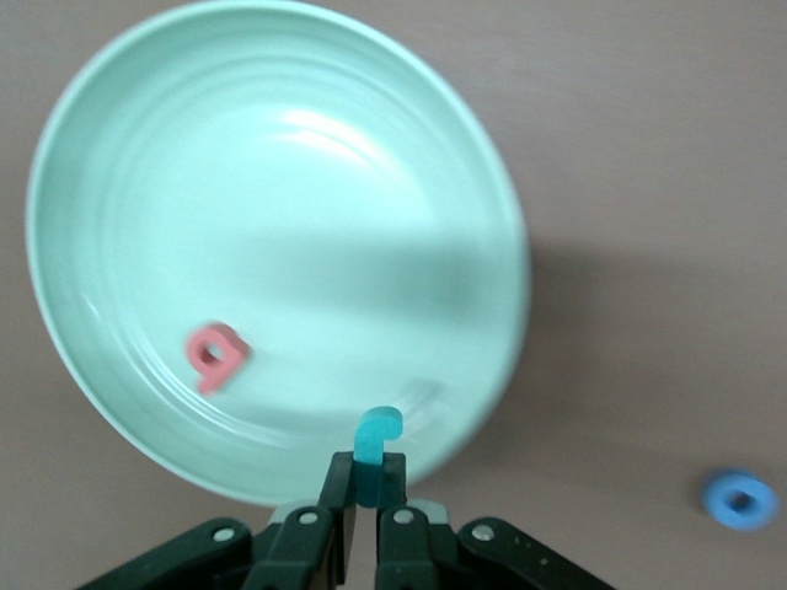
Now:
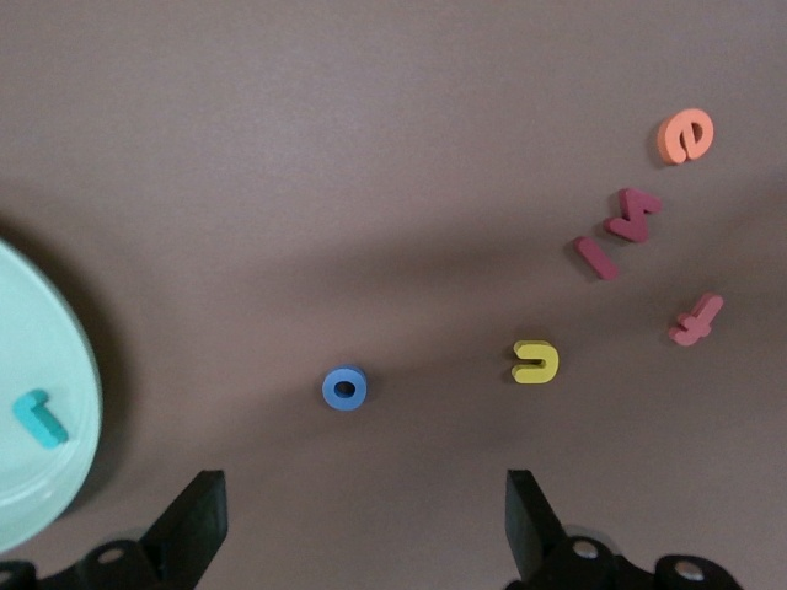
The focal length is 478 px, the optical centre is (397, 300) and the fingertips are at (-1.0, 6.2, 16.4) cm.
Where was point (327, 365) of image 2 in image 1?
[727, 459]
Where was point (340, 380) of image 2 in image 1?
[739, 490]
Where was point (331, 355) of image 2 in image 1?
[739, 453]
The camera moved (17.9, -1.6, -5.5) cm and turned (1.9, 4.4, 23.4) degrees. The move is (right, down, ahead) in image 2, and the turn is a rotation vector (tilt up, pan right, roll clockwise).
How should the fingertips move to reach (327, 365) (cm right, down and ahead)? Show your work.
Same point in image 1: (727, 459)
Lens distortion: small
Without the rotation = (727, 459) rotated by (-1.9, -4.4, -23.4) degrees = (715, 336)
Shift in x = 715 - 327 = 388 px
Pixels from centre = 715 - 397 = 318 px
Depth = (focal length × move right - pixels from centre × move ahead) / shift = (478 × 17.9 - 318 × (-5.5)) / 388 = (8556.2 - (-1749)) / 388 = 10305.2 / 388 = 26.6 cm
Right of the camera = (x - centre x) × depth / focal length = (327 - 397) × 26.6 / 478 = -3.9 cm
Down from the camera = (y - centre y) × depth / focal length = (365 - 300) × 26.6 / 478 = 3.6 cm
From the fingertips = (right, down, depth) - fingertips = (-3.9, 3.6, 26.6) - (-1.0, 6.2, 16.4) = (-2.9, -2.6, 10.2) cm
Between the fingers? no
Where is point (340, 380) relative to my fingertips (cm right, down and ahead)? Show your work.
Same point in image 1: (739, 490)
Lens distortion: small
Without the rotation = (739, 490) rotated by (-1.9, -4.4, -23.4) degrees = (737, 359)
Shift in x = 737 - 340 = 397 px
Pixels from centre = 737 - 397 = 340 px
Depth = (focal length × move right - pixels from centre × move ahead) / shift = (478 × 17.9 - 340 × (-5.5)) / 397 = (8556.2 - (-1870)) / 397 = 10426.2 / 397 = 26.3 cm
Right of the camera = (x - centre x) × depth / focal length = (340 - 397) × 26.3 / 478 = -3.1 cm
Down from the camera = (y - centre y) × depth / focal length = (380 - 300) × 26.3 / 478 = 4.4 cm
From the fingertips = (right, down, depth) - fingertips = (-3.1, 4.4, 26.3) - (-1.0, 6.2, 16.4) = (-2.1, -1.8, 9.9) cm
Between the fingers? no
